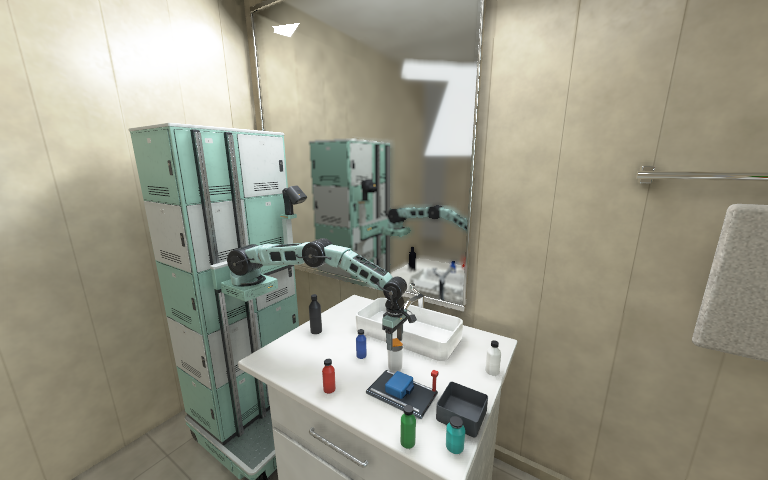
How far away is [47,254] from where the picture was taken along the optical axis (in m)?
1.402

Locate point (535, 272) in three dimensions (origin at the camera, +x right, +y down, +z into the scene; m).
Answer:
(0.686, 0.147, 1.395)

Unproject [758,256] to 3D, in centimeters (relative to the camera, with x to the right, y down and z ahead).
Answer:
(112.3, 4.9, 92.4)

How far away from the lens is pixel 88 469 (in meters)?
1.629

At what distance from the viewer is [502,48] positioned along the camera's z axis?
1279 mm

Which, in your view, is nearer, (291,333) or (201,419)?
(291,333)

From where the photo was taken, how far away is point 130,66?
1.564 meters

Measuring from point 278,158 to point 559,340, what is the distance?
5.362ft

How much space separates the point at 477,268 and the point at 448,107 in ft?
2.558

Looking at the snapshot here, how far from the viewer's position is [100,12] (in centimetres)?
144.6

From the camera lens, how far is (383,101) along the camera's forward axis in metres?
1.586

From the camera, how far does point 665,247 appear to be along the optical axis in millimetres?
1134

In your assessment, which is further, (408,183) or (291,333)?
(408,183)

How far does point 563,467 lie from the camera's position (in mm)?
1517

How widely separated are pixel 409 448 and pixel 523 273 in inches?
35.63

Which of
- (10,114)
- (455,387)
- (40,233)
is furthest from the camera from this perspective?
(40,233)

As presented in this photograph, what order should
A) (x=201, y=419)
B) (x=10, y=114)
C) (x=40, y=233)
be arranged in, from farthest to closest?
(x=201, y=419), (x=40, y=233), (x=10, y=114)

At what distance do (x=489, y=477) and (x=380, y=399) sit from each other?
2.847 feet

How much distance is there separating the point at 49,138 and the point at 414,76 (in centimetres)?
166.0

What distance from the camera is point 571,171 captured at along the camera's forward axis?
48.84 inches

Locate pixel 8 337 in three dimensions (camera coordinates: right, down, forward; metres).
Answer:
(-1.626, 0.422, 1.335)

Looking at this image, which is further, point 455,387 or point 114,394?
point 114,394

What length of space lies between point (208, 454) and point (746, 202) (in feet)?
8.588
